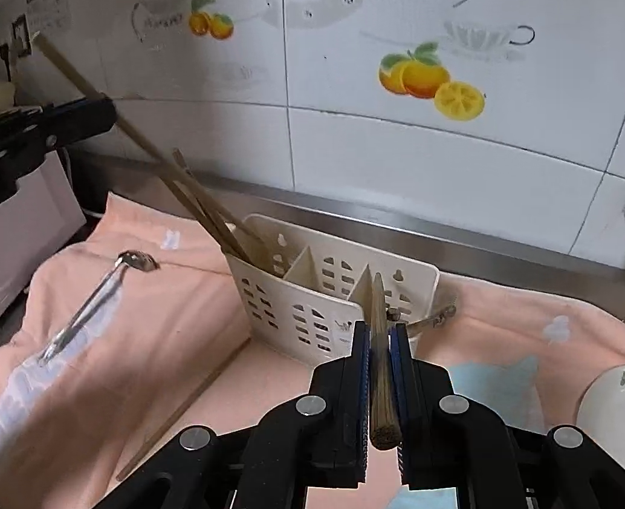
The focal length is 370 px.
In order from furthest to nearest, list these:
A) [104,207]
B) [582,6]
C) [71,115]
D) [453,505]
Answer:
[104,207] → [453,505] → [582,6] → [71,115]

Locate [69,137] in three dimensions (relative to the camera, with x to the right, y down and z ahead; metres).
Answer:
(-0.124, -0.055, 0.151)

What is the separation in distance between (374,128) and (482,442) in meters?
0.33

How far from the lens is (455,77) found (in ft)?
0.91

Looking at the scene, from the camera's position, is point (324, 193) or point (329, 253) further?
point (324, 193)

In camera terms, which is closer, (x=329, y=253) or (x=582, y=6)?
(x=582, y=6)

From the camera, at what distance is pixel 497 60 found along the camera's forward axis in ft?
0.82

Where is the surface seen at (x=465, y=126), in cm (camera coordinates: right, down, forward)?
(13.6, -11.7, 30.5)

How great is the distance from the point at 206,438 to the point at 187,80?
0.43 metres

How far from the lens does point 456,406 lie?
0.248ft

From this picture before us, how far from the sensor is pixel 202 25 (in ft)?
1.13

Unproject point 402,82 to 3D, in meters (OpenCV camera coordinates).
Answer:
(0.077, -0.155, 0.303)

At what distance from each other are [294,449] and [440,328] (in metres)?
0.39

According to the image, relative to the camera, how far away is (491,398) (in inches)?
13.74

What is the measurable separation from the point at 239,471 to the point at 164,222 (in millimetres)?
543

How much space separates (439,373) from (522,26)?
0.922ft

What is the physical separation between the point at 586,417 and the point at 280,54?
49.6 centimetres

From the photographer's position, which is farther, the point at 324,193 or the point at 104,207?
the point at 104,207

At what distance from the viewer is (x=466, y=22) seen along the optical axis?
0.24m

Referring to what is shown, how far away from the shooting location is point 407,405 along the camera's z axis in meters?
0.08

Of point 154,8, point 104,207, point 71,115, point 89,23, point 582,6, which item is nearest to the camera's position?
point 71,115

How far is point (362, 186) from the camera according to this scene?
1.317 feet

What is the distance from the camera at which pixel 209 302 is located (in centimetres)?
47.4
